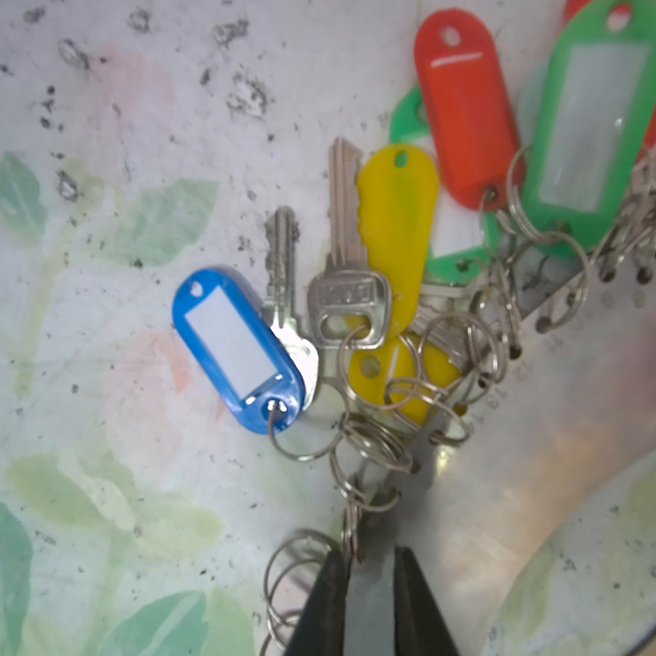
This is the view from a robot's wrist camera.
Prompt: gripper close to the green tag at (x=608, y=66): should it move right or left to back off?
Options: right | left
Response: left

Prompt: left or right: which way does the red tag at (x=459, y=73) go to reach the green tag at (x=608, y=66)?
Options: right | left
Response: right

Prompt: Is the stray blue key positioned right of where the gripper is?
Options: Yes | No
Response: No

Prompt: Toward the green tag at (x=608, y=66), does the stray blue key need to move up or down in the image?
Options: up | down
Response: up

